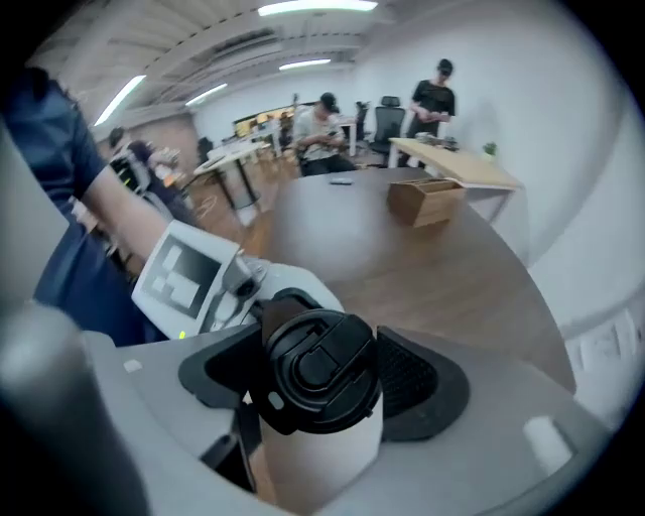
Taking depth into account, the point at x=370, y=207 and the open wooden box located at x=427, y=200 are 19.0 centimeters apart.
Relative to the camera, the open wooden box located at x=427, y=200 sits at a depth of 33.9 centimeters.
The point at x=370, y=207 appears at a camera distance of 49.1 centimeters.
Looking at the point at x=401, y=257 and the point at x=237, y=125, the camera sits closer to the point at x=401, y=257.
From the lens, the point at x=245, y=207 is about 202.9 centimeters away.
